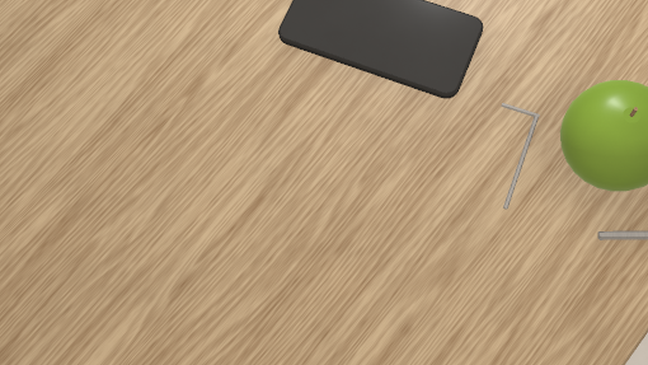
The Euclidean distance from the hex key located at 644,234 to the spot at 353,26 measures 26.5 centimeters.
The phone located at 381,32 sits 63.8 centimeters from the camera.
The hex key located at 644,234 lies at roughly 57.2 centimeters from the camera.
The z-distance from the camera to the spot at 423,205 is 59.8 centimeters.
